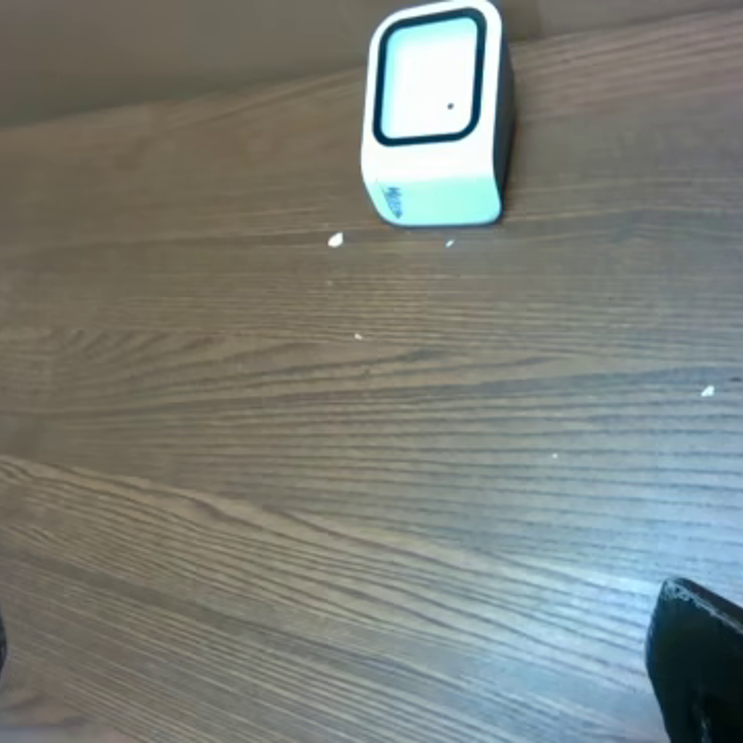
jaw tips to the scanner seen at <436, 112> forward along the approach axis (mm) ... 381
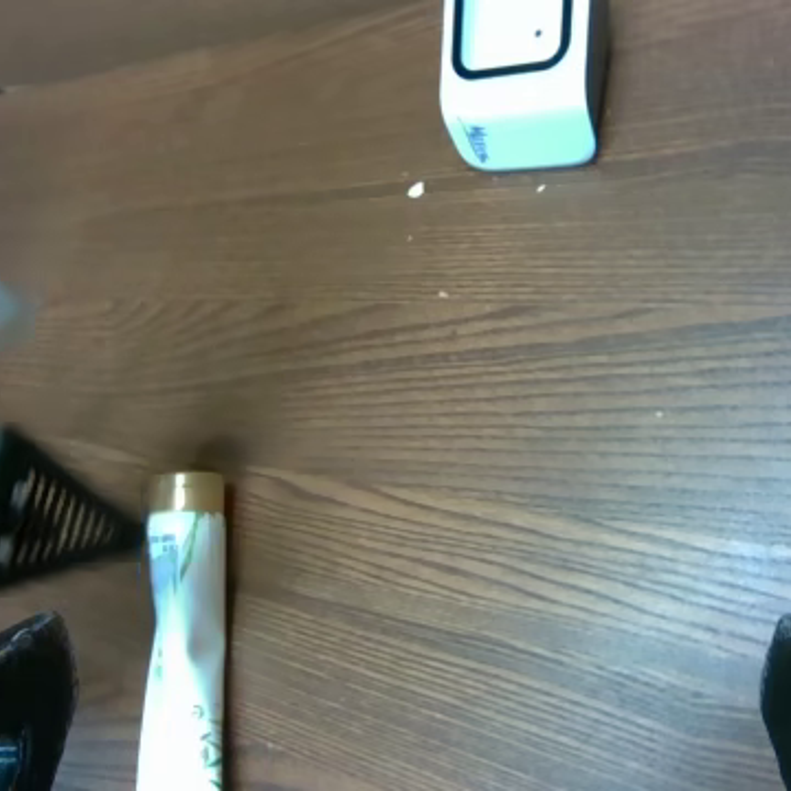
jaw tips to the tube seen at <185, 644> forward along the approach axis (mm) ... 252
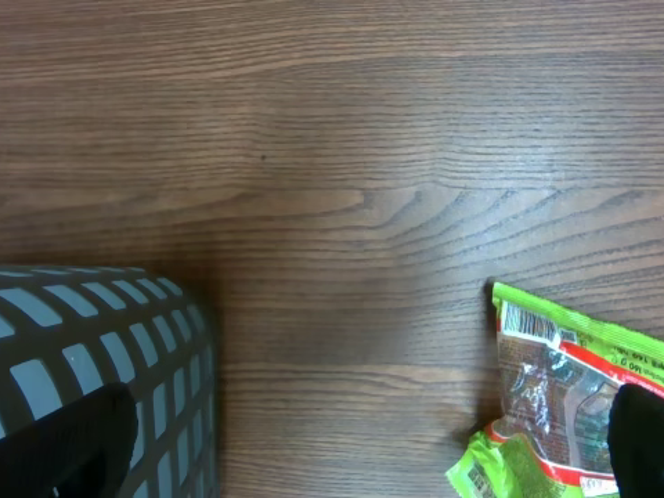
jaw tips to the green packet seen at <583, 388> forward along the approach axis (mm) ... 138
